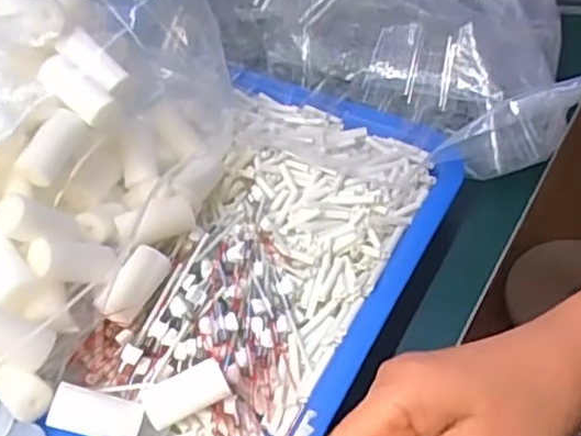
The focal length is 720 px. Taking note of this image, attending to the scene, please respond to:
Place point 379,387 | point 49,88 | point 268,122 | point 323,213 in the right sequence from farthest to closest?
point 268,122
point 323,213
point 49,88
point 379,387

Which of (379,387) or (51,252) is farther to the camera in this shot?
(51,252)

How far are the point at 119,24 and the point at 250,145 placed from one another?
10.6 centimetres

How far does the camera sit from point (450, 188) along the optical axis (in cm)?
45.4

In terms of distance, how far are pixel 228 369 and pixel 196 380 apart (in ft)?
0.064

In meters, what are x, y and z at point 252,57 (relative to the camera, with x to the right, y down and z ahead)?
(-0.028, -0.118, 0.541)

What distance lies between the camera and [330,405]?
0.348 metres

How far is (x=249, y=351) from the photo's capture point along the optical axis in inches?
14.66

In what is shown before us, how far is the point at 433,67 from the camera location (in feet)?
1.431

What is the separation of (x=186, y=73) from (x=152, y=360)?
0.177m

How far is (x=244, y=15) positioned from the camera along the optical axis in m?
0.539

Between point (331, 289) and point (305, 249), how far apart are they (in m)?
0.029

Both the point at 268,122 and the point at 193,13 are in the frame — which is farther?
the point at 268,122

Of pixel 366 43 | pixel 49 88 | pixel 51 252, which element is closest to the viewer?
pixel 51 252

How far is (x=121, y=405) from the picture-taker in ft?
1.111

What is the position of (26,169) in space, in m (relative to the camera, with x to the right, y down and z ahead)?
(-0.134, -0.024, 0.375)

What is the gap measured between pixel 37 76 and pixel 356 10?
238 mm

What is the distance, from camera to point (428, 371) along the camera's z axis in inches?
10.89

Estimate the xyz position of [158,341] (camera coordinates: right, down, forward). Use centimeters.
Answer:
(-6.9, 6.4, 37.4)

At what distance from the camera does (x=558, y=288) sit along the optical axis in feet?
3.608

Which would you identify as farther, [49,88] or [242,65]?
[242,65]

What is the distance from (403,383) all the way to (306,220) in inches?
6.92

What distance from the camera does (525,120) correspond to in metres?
0.423
